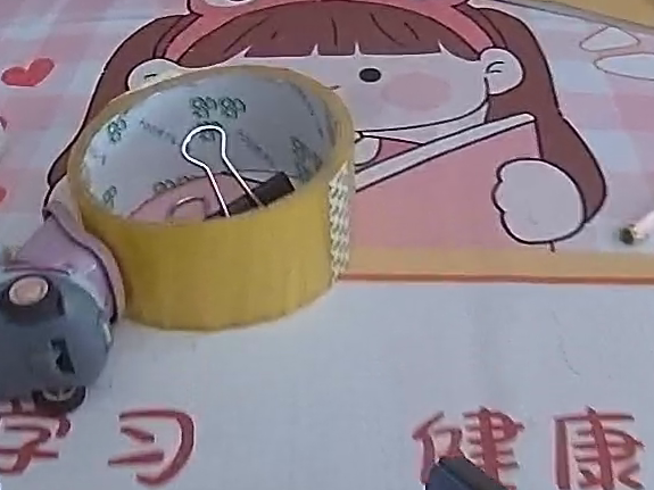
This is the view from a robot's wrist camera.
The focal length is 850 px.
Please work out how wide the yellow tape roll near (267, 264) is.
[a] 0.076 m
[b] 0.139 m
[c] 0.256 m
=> [a]
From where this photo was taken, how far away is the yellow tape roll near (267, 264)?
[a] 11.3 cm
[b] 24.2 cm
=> [b]
